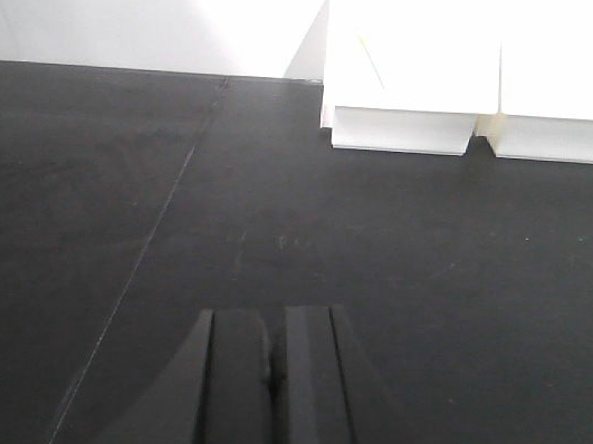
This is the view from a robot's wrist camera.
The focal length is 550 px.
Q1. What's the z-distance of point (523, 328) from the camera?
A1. 14 in

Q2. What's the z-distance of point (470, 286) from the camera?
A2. 15 in

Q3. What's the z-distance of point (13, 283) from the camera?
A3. 14 in

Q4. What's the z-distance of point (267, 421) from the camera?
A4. 3 in

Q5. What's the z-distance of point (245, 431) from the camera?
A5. 3 in

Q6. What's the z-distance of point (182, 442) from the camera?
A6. 3 in

